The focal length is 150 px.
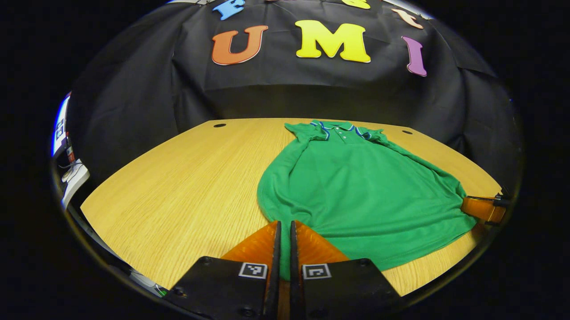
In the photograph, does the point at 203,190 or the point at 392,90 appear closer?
the point at 203,190

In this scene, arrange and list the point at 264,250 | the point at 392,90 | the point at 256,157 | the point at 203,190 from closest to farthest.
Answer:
the point at 264,250, the point at 203,190, the point at 256,157, the point at 392,90

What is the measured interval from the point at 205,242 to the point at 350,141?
39.1cm

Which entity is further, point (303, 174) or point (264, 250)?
point (303, 174)

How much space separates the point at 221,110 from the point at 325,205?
0.65 m

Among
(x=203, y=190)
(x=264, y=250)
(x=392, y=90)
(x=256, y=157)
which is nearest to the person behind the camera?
(x=264, y=250)

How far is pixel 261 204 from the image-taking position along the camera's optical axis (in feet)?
0.55

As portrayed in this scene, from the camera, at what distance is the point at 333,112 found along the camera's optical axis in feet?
1.90

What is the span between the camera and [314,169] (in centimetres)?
24.3

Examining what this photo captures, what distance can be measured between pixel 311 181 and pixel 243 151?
7.03 inches

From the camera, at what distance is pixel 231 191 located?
0.20 meters

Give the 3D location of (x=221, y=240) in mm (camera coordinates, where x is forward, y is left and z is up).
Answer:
(125, 68, -98)

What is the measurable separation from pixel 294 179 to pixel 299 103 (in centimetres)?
48.5

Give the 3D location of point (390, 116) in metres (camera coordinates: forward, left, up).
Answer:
(0.536, -0.542, 0.264)

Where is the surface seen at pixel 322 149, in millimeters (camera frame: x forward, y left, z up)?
(311, -88, 32)

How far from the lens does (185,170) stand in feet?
0.81

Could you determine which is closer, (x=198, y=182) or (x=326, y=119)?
(x=198, y=182)

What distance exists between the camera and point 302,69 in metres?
0.50

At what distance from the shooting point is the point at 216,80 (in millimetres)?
516

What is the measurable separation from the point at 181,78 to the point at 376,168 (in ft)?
3.00

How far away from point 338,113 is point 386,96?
29.3cm

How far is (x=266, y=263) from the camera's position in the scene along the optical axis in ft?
0.23

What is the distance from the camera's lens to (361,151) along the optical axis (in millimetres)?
296
